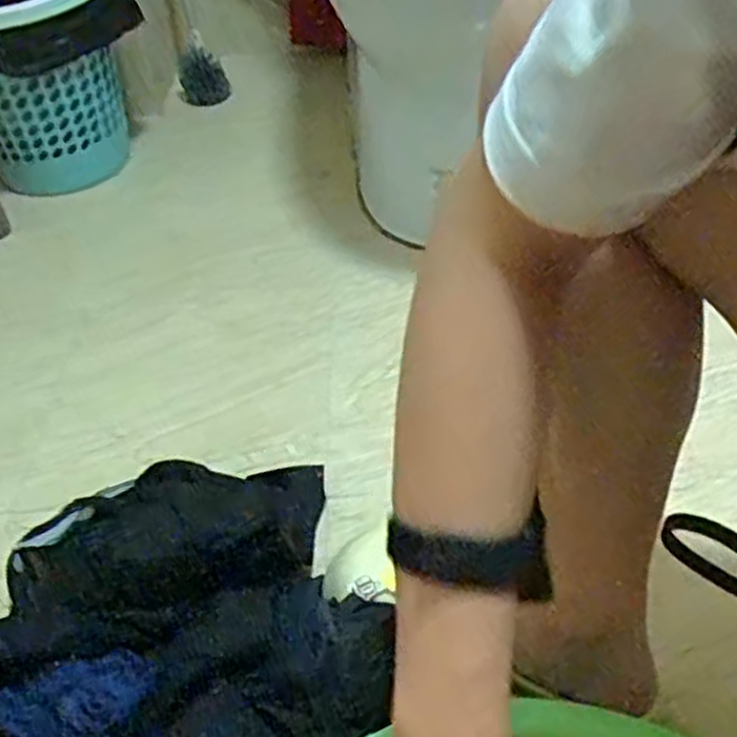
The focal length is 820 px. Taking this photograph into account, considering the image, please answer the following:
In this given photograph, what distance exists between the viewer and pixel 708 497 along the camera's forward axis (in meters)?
0.746

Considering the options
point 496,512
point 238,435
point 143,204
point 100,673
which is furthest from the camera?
point 143,204

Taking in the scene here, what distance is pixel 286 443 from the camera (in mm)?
812

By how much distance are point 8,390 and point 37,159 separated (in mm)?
400

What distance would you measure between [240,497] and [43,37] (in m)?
0.680

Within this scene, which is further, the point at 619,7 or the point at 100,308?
the point at 100,308

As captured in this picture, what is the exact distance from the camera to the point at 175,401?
2.796 feet

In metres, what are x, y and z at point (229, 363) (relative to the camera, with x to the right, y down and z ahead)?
(-0.152, -0.006, 0.897)

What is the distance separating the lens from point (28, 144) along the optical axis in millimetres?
1072

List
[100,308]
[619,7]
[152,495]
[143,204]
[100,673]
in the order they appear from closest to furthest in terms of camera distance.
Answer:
[619,7]
[100,673]
[152,495]
[100,308]
[143,204]

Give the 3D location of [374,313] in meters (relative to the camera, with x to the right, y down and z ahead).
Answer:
(0.007, -0.062, 0.921)

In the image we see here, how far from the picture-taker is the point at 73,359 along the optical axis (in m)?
0.885

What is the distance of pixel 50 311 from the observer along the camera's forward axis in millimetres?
925

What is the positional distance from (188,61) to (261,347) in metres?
0.576

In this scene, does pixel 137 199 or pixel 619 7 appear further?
pixel 137 199

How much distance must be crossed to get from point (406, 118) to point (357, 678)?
61.8 cm

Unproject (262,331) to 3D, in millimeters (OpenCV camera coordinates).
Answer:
(-121, -42, 928)

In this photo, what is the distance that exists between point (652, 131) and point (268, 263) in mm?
770

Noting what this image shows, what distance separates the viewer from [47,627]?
59.4 centimetres

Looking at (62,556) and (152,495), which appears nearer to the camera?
(62,556)

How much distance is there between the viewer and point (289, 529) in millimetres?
714

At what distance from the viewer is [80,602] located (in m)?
0.603

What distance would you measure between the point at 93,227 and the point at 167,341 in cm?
24.5
